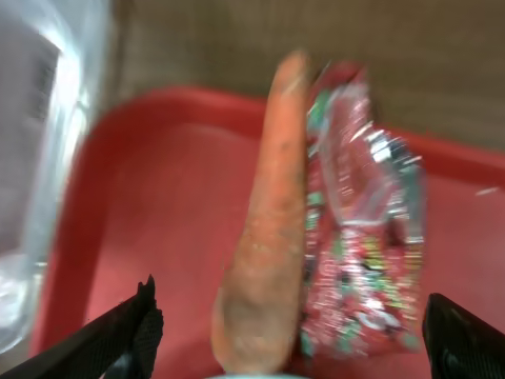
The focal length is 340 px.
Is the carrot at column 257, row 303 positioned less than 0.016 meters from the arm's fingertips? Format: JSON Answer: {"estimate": false}
